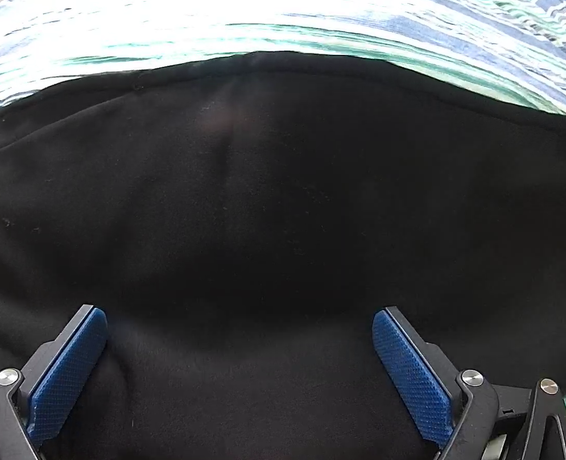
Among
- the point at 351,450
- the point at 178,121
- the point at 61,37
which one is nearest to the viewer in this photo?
the point at 351,450

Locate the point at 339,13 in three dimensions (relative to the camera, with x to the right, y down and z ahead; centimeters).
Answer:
(5.8, -19.4, 23.9)

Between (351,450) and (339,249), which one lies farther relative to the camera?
(339,249)

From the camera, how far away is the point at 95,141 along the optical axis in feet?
0.441

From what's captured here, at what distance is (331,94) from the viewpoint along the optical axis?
0.475ft

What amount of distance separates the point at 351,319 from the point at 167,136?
11.1 cm

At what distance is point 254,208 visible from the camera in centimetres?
12.3

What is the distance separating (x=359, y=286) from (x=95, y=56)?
25.9 cm

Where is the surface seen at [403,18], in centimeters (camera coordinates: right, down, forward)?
(13.0, -20.8, 25.4)

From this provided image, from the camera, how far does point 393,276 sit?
4.69 inches

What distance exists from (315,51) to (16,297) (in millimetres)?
232

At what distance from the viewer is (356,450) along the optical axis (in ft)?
0.275

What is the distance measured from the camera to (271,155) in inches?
5.17

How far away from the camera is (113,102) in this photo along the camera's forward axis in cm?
14.8

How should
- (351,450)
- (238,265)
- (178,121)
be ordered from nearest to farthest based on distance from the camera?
(351,450)
(238,265)
(178,121)

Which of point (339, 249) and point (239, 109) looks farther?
point (239, 109)

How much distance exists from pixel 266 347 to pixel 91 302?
7.0 centimetres

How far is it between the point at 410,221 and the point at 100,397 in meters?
0.135

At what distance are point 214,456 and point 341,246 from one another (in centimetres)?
8.7

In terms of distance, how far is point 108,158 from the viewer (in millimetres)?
130

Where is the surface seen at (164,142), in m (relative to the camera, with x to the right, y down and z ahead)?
(-0.053, -0.040, 0.134)

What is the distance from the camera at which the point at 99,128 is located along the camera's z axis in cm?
13.8

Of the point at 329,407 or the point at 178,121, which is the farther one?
the point at 178,121
